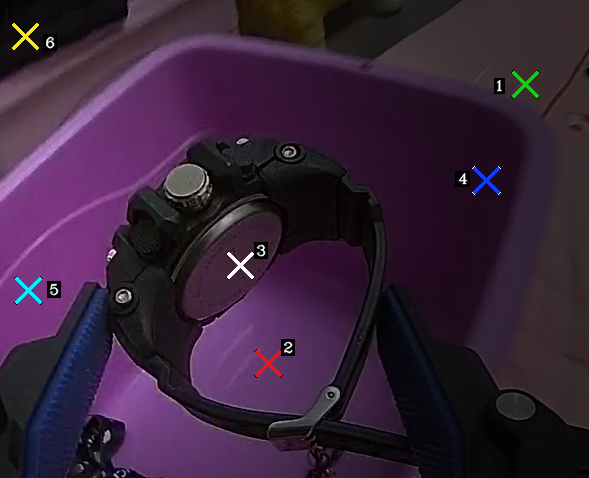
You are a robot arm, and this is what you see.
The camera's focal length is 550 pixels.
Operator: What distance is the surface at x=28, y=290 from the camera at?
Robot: 29.4 cm
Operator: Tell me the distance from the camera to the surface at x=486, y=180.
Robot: 27.9 cm
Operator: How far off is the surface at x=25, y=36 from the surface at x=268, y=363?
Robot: 74.5 cm
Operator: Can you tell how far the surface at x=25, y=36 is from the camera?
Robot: 80.6 cm
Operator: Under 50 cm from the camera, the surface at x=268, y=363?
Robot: Yep
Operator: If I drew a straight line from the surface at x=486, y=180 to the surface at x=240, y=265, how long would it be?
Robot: 19.4 cm
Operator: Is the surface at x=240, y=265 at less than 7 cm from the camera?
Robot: Nope
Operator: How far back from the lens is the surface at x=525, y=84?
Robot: 51.7 cm
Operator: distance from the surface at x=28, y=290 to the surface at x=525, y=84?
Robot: 49.4 cm
